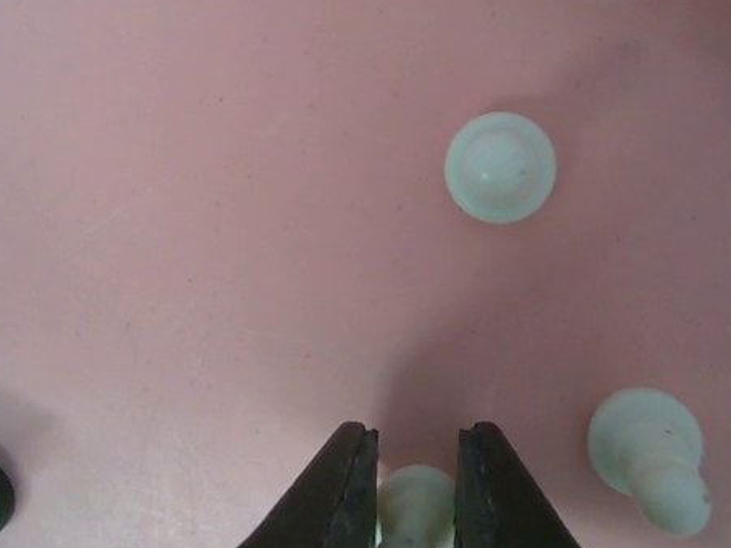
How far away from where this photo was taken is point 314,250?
0.101m

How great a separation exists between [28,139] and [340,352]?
0.064 m

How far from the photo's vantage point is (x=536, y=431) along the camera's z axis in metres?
0.097

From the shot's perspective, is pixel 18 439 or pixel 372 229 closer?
pixel 372 229

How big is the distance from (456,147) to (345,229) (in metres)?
0.022

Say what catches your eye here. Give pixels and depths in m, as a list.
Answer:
- cream-white pawn (412, 534): 0.089 m

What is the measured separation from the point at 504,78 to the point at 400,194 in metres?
0.023

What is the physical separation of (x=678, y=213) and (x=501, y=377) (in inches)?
1.41

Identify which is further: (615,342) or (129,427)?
(129,427)

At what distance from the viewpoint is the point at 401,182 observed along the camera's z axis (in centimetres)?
9.6

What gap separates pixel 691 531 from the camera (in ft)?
0.233

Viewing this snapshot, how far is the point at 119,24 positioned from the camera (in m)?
0.103

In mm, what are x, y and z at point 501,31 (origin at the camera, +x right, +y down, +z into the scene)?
(20, -36, 89)

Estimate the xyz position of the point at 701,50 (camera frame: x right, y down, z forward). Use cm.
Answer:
(4.7, -3.1, 8.3)

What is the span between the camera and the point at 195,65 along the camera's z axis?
0.101 metres

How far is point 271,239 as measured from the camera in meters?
0.102

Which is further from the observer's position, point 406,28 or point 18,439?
point 18,439

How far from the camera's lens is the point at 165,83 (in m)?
0.103
